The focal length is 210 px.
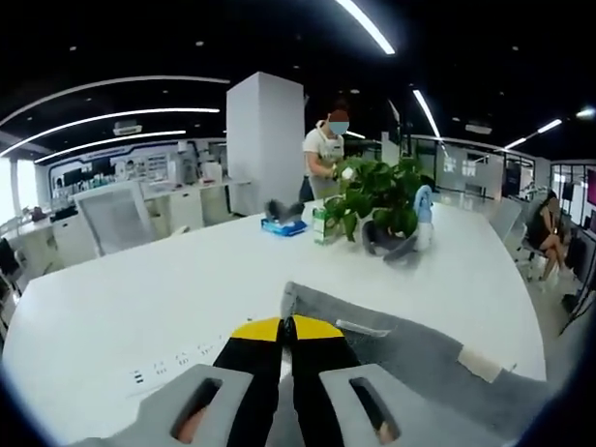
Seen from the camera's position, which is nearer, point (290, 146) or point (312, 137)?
point (312, 137)

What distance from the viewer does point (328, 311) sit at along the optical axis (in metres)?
0.129

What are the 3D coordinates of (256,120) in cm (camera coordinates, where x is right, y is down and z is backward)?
(-63.6, -160.8, -287.5)

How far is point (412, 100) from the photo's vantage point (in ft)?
11.509

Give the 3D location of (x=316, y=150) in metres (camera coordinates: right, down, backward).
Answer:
(0.138, -0.531, -1.427)

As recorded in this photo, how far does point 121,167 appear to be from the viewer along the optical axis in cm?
390.6

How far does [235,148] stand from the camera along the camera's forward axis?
3.401 meters

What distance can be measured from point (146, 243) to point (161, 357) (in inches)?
29.24

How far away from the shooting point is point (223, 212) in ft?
12.842

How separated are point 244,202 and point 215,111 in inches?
118.00

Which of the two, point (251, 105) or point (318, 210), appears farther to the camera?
point (251, 105)

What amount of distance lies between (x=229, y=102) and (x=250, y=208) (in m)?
2.206

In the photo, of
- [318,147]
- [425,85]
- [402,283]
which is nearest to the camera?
[402,283]

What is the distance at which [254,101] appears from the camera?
284.3 centimetres

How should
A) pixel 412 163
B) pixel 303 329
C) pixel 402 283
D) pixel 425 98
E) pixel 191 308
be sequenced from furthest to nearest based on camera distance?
pixel 425 98
pixel 412 163
pixel 402 283
pixel 191 308
pixel 303 329

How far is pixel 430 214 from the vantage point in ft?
1.826

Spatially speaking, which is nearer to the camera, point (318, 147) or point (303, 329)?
point (303, 329)

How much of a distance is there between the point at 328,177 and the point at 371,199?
81.1 centimetres

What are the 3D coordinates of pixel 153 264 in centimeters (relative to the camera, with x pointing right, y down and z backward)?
(-43.3, 12.4, -49.6)

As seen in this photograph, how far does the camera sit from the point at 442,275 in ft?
1.423

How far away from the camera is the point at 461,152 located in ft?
15.042

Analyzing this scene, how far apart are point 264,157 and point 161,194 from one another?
1.644 meters

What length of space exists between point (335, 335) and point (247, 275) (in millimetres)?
429
